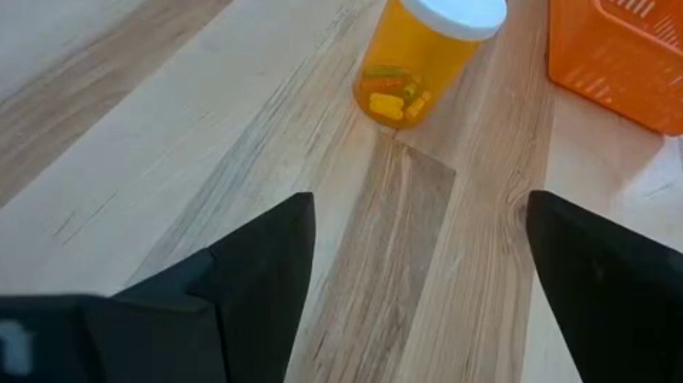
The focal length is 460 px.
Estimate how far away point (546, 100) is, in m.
0.266
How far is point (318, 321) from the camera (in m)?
0.151
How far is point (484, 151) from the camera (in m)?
0.224
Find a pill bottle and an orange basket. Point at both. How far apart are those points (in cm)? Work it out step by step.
Pill bottle: pixel (445, 9), depth ~ 16.2 cm
Orange basket: pixel (652, 49), depth ~ 23.4 cm
Offset in the image plane ~ 11.5 cm
Depth offset = 23.4 - 16.2 = 7.2 cm
Distance = sqrt(offset in the image plane**2 + depth offset**2) = sqrt(11.5**2 + 7.2**2) = 13.6 cm
